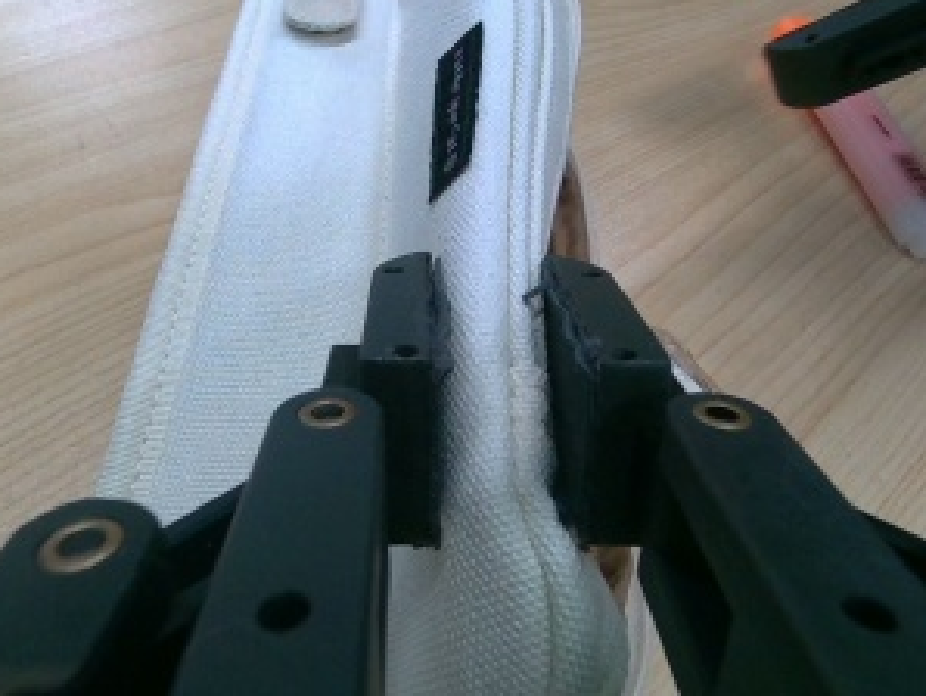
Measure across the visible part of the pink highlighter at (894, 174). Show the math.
True size ≈ 2.2 cm
Opposite edges: (868, 195), (917, 158)
Size in the image = √((917 − 868)² + (195 − 158)²) = 61 px
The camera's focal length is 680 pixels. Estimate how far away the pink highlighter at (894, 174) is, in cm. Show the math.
Depth = focal length × true size ÷ size in the image = 680 × 2.2 ÷ 61 = 24.5 cm
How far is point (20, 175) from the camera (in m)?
0.197
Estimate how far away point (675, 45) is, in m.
0.289
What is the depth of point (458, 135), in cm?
13.6
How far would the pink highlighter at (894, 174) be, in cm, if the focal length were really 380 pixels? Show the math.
Depth = focal length × true size ÷ size in the image = 380 × 2.2 ÷ 61 = 13.7 cm
